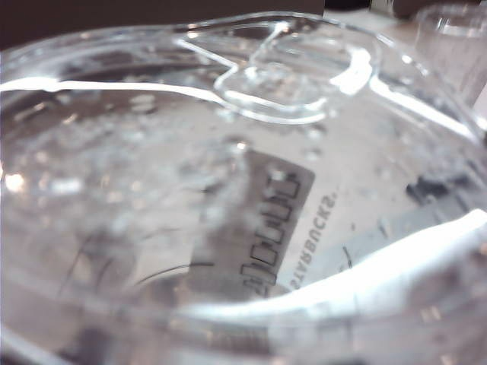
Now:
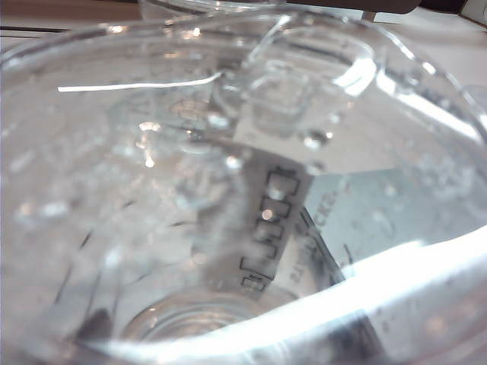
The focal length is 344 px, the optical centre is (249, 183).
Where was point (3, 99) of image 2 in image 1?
out of view
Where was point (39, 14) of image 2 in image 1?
out of view
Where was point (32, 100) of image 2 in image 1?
out of view
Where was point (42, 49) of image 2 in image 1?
out of view
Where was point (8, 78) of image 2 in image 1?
out of view
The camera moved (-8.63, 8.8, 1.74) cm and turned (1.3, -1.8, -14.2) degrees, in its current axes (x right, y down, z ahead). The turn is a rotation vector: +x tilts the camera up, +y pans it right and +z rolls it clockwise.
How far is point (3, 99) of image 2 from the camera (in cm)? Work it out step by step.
Match in image 1: out of view, so can't triangulate
Depth by eye ≈ 27.5 cm
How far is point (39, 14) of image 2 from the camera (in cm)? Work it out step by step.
Match in image 1: out of view, so can't triangulate
Depth by eye ≈ 43.0 cm
